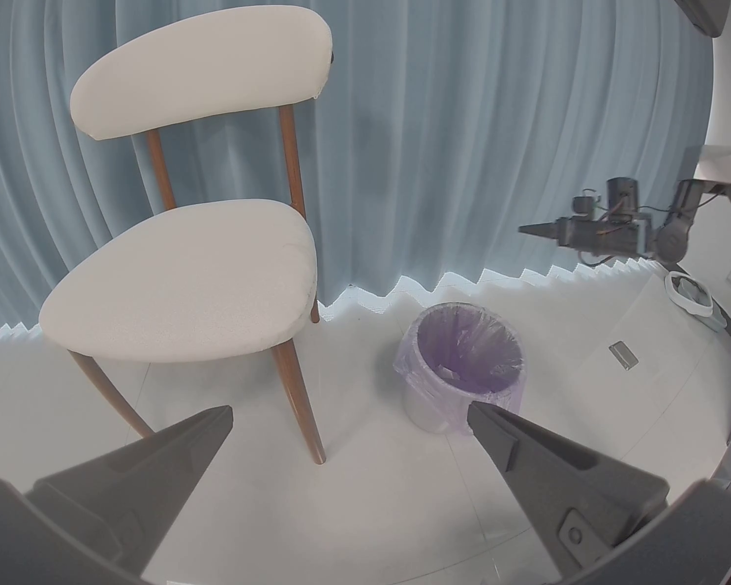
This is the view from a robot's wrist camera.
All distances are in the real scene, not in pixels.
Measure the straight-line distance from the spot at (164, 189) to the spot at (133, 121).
169 millimetres.
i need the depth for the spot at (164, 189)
450 millimetres.
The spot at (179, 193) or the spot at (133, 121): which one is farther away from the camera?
The spot at (179, 193).
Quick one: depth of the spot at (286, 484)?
452 millimetres.
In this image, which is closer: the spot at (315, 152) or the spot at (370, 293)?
The spot at (315, 152).
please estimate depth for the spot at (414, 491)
458 millimetres.
